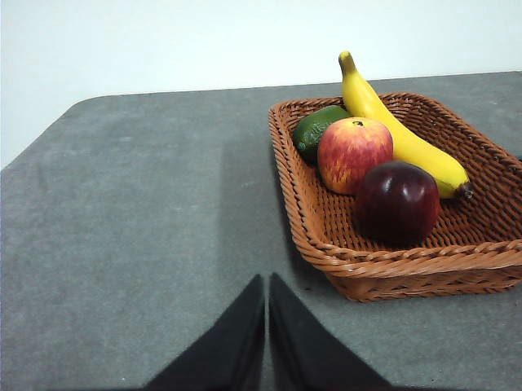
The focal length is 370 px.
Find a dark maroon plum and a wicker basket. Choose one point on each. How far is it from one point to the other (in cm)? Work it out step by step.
Dark maroon plum: at (397, 204), depth ≈ 26.8 cm
Wicker basket: at (470, 254), depth ≈ 21.3 cm
Offset in the image plane ≈ 3.5 cm
Depth offset = 26.8 - 21.3 = 5.5 cm
Total distance = √(offset in the image plane² + depth offset²) = √(3.5² + 5.5²) = 6.5 cm
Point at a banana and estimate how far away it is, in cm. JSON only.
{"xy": [363, 102], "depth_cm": 40.2}
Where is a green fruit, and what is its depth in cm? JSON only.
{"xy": [311, 128], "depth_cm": 39.0}
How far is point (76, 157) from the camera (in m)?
0.474
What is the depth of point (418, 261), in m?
0.210
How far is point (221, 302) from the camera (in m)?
0.266
